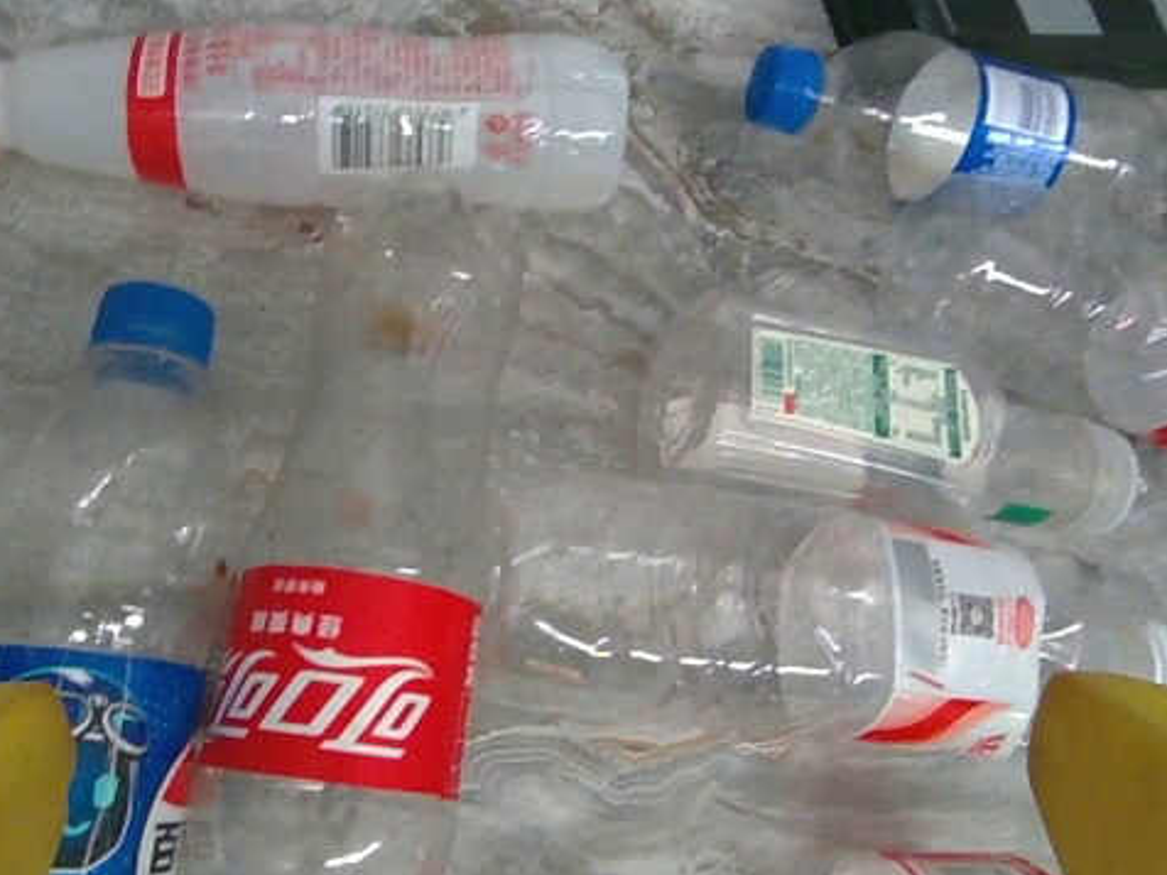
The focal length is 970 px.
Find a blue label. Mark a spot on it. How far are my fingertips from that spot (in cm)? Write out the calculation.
Where the fingertips would meet: at (545, 733), depth ≈ 9.3 cm
Blue label: at (1018, 148), depth ≈ 34.8 cm
Forward = object depth − fingertip depth = 34.8 − 9.3 = 25.5 cm
Right of the fingertips ≈ 17.6 cm
Down from the fingertips ≈ -11.6 cm
Total distance = √(forward² + right² + down²) = √(25.5² + 17.6² + (-11.6)²) = 33.1 cm
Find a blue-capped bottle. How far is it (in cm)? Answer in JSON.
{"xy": [91, 591], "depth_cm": 21.4}
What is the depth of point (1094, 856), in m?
0.083
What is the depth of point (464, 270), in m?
0.282
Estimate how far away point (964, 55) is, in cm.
34.9
